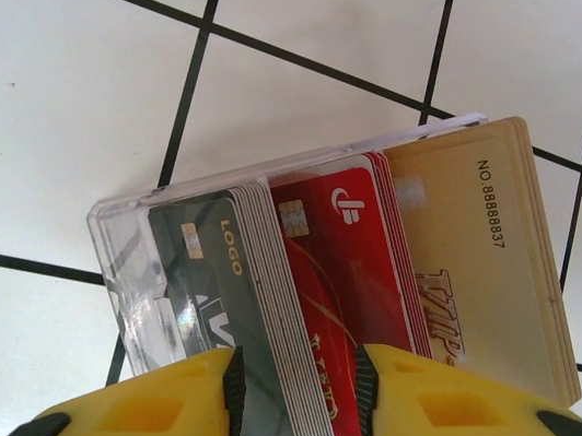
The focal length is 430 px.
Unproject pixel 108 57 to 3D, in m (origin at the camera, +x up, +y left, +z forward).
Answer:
(0.057, 0.064, 0.150)

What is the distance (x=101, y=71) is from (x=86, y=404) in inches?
4.75

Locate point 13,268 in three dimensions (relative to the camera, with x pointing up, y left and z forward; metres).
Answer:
(-0.017, 0.093, 0.143)

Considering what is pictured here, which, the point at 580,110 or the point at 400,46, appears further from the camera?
the point at 580,110

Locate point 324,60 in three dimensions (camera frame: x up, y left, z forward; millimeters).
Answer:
(65, -14, 176)

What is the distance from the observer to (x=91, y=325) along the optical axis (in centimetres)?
15.1

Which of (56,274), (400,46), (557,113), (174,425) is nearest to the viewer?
(174,425)

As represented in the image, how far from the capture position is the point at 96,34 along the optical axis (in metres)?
0.15

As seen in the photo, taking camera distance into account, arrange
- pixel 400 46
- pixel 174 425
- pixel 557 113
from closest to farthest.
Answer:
pixel 174 425 < pixel 400 46 < pixel 557 113

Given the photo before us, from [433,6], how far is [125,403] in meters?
0.20

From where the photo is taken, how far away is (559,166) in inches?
8.54

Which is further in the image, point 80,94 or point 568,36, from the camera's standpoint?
point 568,36

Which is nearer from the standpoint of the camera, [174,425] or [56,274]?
[174,425]

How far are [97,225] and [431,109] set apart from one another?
146mm

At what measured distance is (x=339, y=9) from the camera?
177 millimetres

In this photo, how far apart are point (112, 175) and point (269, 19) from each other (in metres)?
0.09

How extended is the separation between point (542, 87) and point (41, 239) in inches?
9.11

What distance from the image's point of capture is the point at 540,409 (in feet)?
0.21

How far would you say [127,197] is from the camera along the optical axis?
154 mm

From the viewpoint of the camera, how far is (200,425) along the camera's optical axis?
0.06m

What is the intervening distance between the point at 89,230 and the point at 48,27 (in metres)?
0.07

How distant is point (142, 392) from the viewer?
0.234 ft

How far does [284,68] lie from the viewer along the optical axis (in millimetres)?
170
